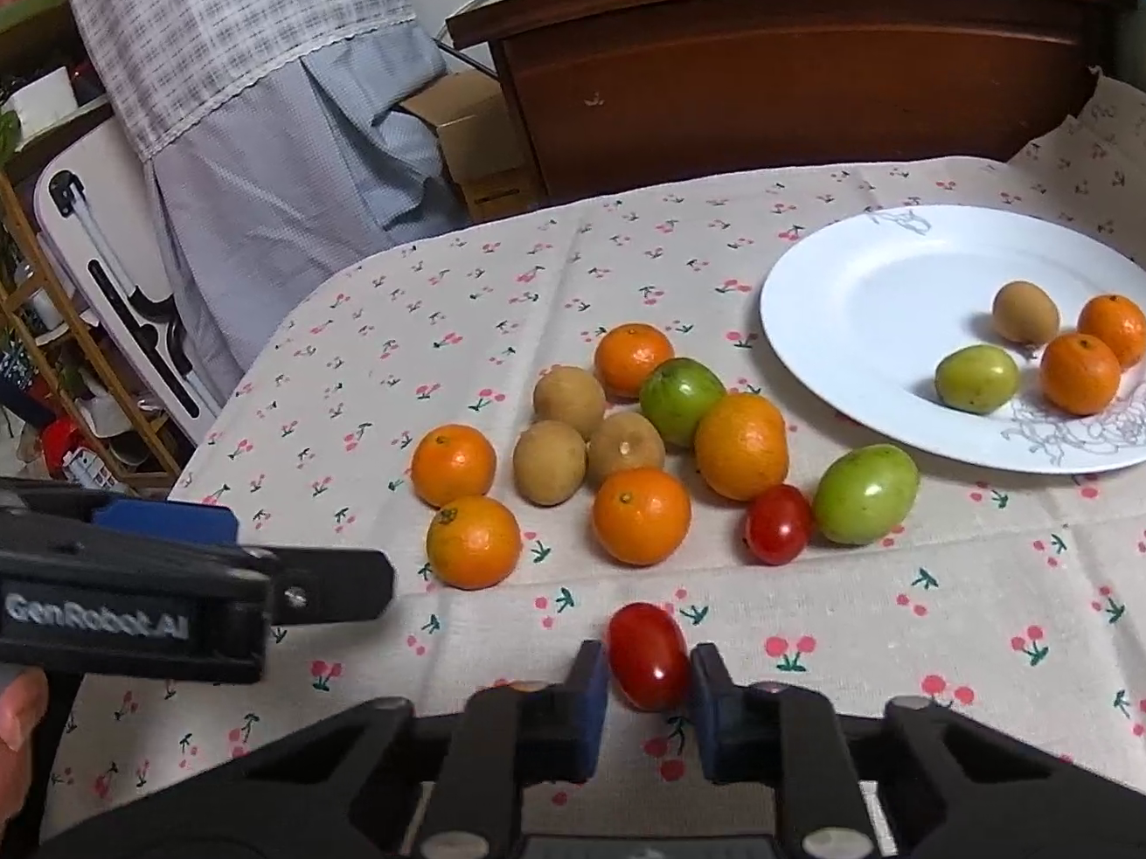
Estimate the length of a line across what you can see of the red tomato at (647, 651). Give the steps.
True span ≈ 2.9 cm
Opposite edges: (637, 602), (659, 710)
Span in pixels = √((659 - 637)² + (710 - 602)²) = 110 px
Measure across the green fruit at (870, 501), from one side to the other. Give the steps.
True span ≈ 2.6 cm
Opposite edges: (839, 458), (891, 530)
Span in pixels = √((891 - 839)² + (530 - 458)²) = 89 px
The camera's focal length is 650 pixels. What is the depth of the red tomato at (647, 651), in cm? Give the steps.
Distance = focal length · true span / span in pixels = 650 · 2.9 / 110 = 17.1 cm
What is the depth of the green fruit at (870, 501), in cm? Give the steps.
Distance = focal length · true span / span in pixels = 650 · 2.6 / 89 = 19.0 cm
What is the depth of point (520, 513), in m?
0.230
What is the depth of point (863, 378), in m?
0.229
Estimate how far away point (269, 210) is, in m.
0.551
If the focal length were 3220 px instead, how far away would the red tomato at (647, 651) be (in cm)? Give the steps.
Distance = focal length · true span / span in pixels = 3220 · 2.9 / 110 = 84.9 cm
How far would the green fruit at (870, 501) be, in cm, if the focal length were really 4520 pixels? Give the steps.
Distance = focal length · true span / span in pixels = 4520 · 2.6 / 89 = 132.0 cm
